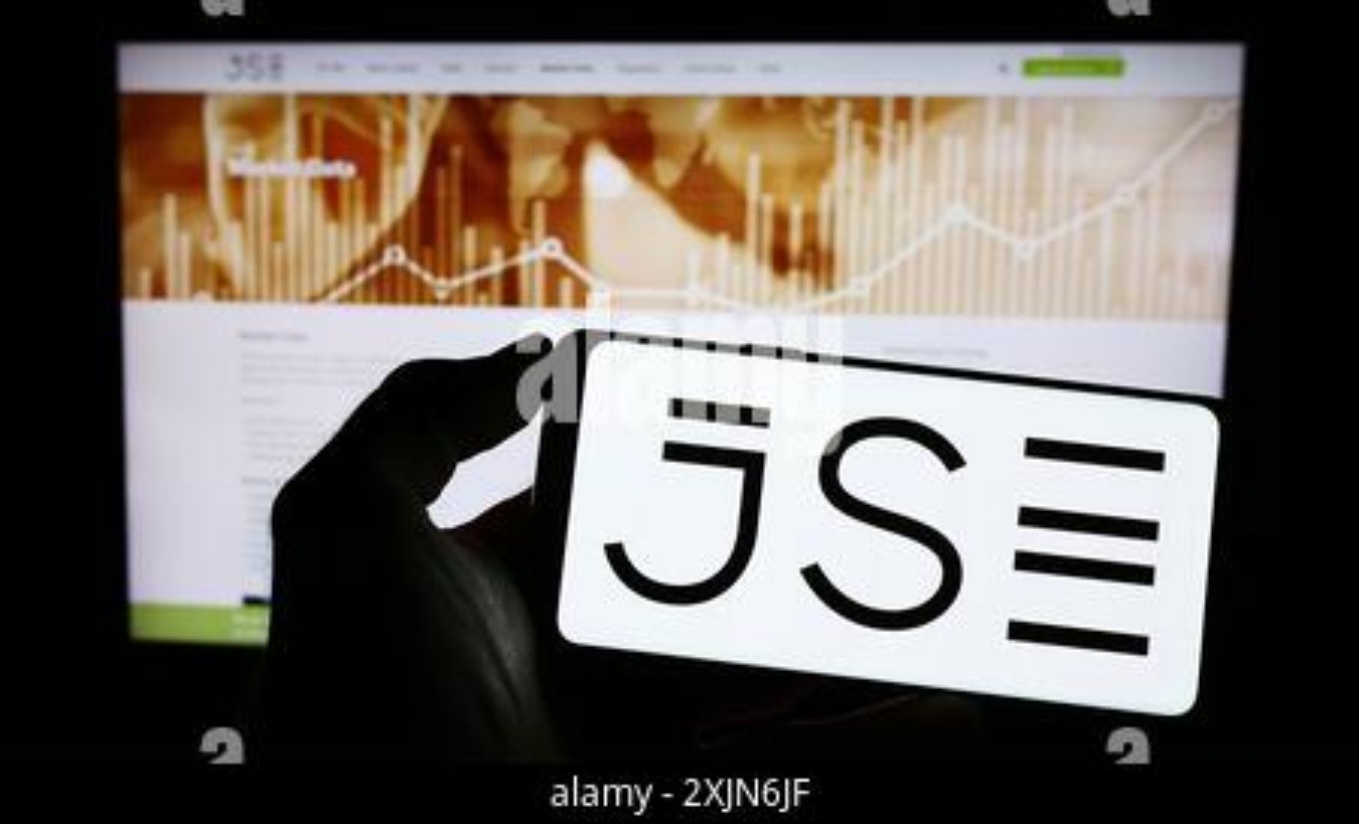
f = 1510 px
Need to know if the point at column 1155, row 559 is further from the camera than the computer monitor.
No
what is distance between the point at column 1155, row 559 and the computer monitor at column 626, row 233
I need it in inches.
11.2 inches
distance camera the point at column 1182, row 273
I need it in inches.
28.1 inches
